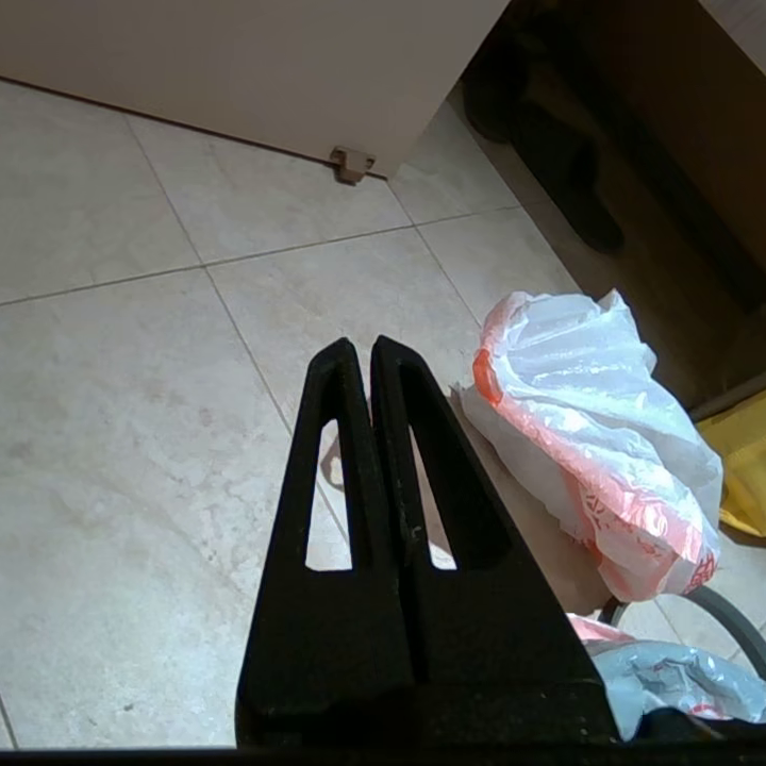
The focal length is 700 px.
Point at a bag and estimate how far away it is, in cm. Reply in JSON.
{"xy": [587, 429], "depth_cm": 49.1}
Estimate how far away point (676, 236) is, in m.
1.010
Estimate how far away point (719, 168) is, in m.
0.969
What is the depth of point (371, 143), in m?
0.798
